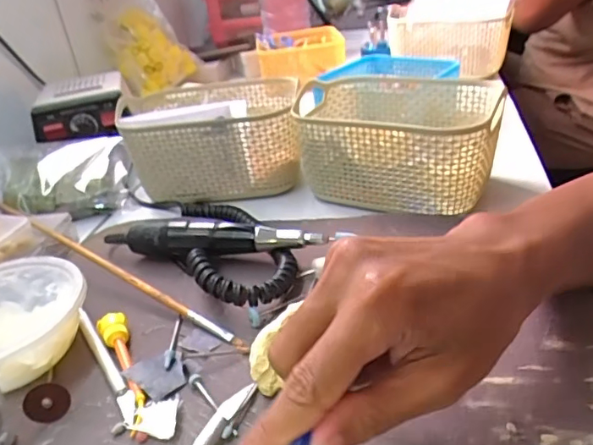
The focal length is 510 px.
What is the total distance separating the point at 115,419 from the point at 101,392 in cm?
2.4

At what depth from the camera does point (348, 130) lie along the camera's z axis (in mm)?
398

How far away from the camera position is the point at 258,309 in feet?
1.084

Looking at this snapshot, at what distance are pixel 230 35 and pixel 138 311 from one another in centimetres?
86.0

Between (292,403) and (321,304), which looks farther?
(321,304)

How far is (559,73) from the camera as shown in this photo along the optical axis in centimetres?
111.8

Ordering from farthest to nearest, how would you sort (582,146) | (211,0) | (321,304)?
(582,146) > (211,0) > (321,304)

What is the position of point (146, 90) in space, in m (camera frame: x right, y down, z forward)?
(-0.238, -0.210, 0.812)

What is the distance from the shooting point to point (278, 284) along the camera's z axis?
33.6cm

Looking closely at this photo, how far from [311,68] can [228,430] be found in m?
0.637

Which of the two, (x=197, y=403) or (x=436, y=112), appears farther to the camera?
(x=436, y=112)

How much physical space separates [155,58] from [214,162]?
41.9 cm

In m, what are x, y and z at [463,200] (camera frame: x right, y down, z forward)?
(0.130, -0.017, 0.395)

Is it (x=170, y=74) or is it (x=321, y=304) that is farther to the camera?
(x=170, y=74)

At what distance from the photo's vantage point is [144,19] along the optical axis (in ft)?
2.662

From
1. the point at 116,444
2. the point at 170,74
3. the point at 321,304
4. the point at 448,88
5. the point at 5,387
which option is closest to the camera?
the point at 321,304

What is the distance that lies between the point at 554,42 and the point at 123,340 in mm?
1153

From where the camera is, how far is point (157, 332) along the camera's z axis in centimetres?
33.3

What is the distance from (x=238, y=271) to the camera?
38.7 centimetres

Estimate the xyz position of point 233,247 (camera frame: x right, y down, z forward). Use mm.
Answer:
(-46, 18, 376)

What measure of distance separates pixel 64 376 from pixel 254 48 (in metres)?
0.689

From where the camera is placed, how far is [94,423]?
274 millimetres

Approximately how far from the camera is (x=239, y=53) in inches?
34.83
